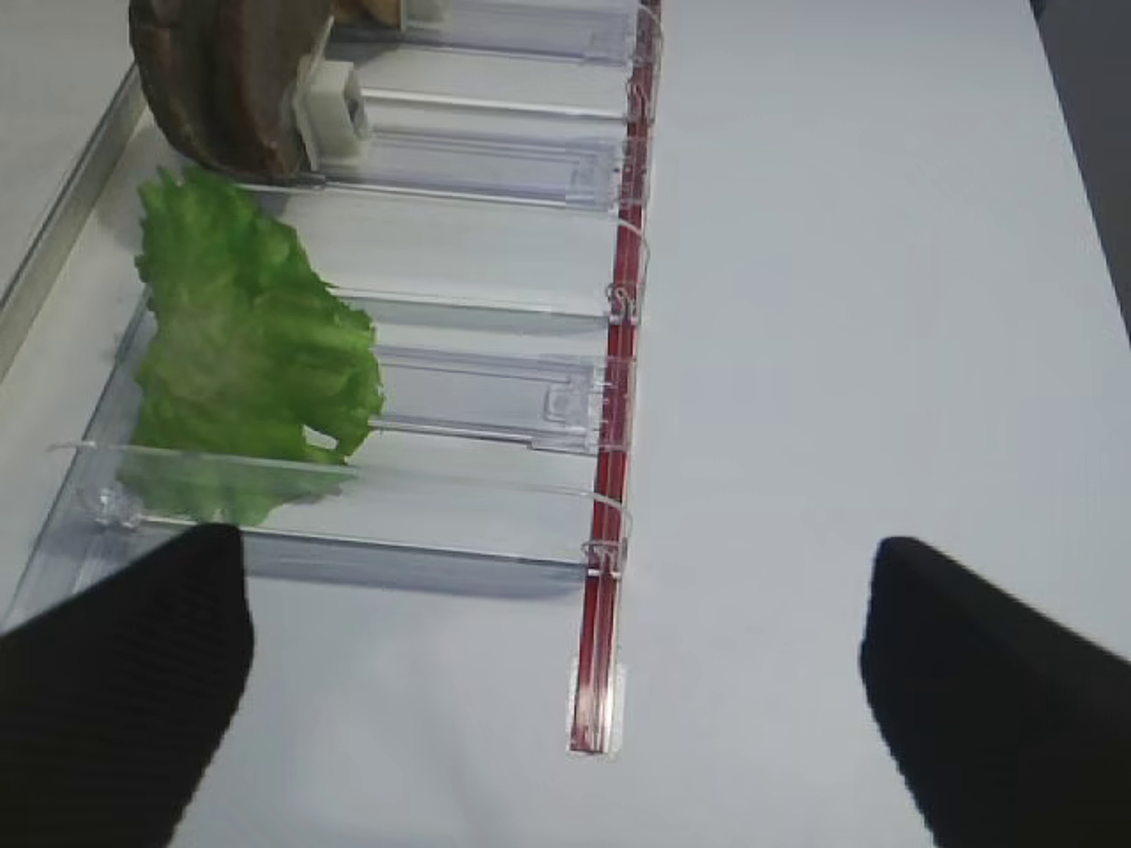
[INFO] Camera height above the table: 11 inches
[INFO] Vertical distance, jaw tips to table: 6 inches
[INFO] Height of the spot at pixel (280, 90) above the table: 2 inches
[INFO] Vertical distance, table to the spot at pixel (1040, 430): 0 inches
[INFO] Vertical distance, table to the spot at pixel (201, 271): 3 inches
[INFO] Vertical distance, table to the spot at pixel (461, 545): 0 inches
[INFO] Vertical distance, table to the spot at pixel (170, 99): 3 inches
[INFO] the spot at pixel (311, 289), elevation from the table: 3 inches
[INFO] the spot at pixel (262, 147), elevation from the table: 2 inches
